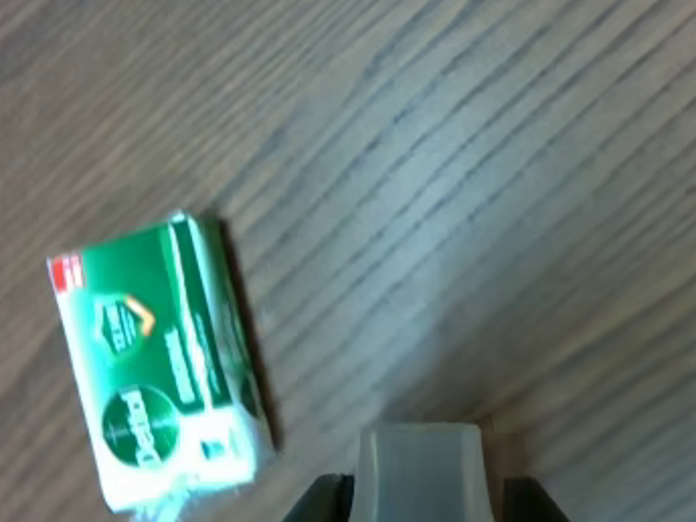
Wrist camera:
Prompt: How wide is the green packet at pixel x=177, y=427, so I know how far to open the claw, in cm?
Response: The width across the green packet at pixel x=177, y=427 works out to 5.6 cm.

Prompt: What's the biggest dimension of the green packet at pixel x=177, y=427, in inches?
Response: The span of the green packet at pixel x=177, y=427 along its longest direction is 3.3 in.

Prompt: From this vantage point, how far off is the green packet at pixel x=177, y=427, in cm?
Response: The green packet at pixel x=177, y=427 is at a depth of 21.0 cm.

